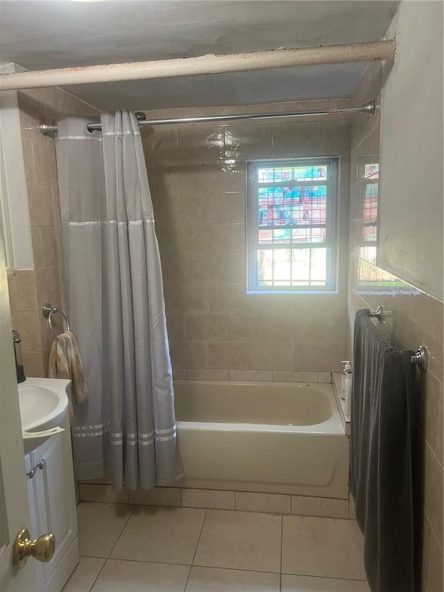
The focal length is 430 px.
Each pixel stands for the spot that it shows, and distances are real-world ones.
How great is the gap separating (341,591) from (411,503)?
880mm

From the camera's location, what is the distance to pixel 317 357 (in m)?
2.94

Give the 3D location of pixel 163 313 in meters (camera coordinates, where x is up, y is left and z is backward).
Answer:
(-0.09, 0.31, -2.24)

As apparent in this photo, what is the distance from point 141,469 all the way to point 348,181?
84.3 inches

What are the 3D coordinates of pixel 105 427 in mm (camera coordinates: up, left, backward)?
(-733, 654, -2381)

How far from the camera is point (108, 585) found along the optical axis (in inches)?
76.5

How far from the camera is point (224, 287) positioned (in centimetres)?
295

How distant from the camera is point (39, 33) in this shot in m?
1.71

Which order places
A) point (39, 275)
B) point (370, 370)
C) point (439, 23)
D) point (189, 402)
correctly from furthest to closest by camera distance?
point (189, 402) > point (39, 275) > point (370, 370) > point (439, 23)

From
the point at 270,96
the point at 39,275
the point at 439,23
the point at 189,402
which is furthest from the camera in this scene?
the point at 189,402

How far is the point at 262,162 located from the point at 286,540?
88.3 inches

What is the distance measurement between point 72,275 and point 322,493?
178cm

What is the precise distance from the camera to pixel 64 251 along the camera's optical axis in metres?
2.26

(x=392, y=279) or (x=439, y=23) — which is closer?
(x=439, y=23)

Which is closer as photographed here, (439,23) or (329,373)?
(439,23)

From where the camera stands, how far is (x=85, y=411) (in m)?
2.32

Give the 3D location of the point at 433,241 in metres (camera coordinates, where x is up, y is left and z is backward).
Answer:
(0.15, -0.57, -1.15)

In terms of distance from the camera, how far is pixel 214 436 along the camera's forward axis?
2.33m

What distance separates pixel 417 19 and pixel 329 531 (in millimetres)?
2276

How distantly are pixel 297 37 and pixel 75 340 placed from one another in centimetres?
175

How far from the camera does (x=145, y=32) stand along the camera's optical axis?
1.71 metres

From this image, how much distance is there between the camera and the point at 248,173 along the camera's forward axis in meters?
2.89

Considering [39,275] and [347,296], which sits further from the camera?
[347,296]
